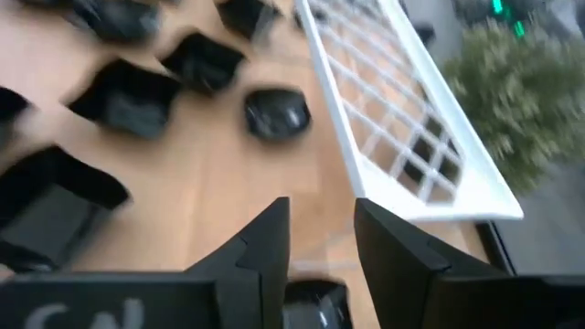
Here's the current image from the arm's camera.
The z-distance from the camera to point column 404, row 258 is 6.7 cm.
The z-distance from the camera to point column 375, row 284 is 8.4 cm.
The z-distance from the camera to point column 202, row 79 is 36.2 cm.
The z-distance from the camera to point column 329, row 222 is 33.9 cm.
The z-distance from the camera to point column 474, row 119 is 29.1 cm.
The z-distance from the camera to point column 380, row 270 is 8.0 cm.
